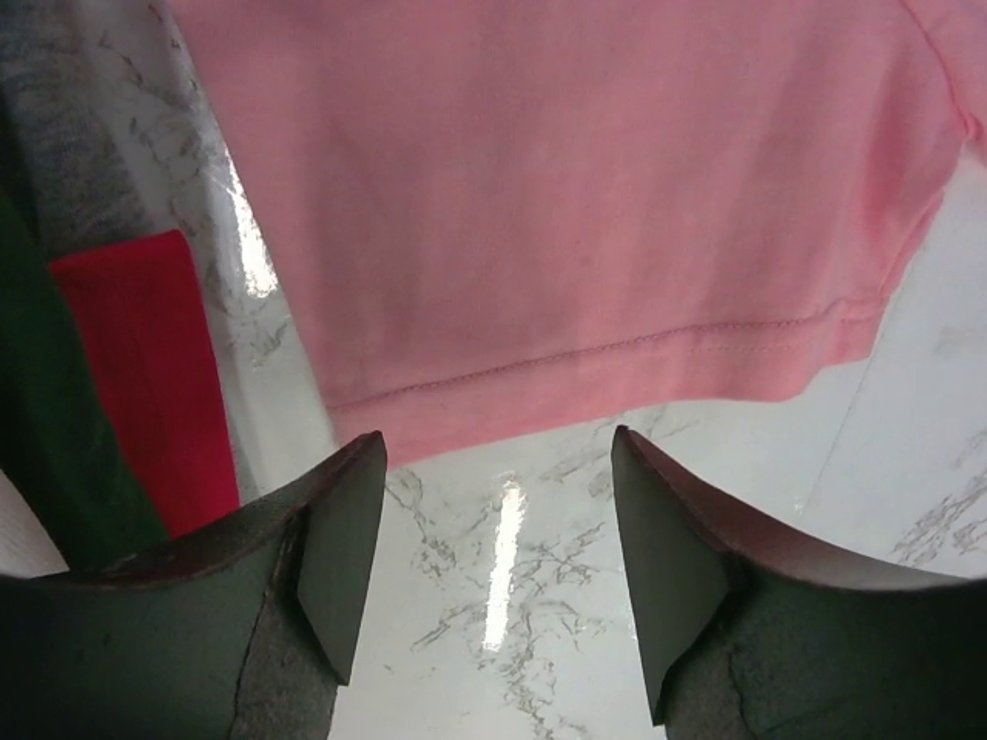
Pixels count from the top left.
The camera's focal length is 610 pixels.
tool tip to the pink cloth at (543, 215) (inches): 2
